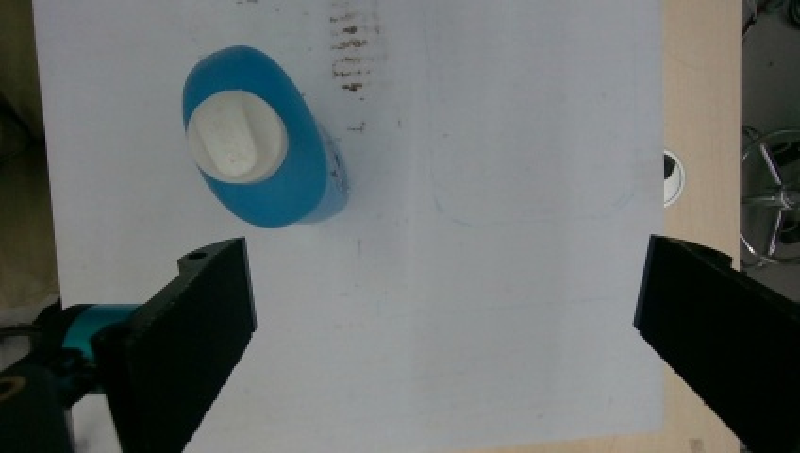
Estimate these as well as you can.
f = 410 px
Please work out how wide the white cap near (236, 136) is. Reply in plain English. To fit around the white cap near (236, 136), the fingers should spread 1.3 in.
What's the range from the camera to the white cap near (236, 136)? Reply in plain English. The image puts the white cap near (236, 136) at a depth of 5.3 in.
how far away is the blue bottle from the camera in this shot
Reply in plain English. The camera's distance to the blue bottle comes out to 5.5 in.
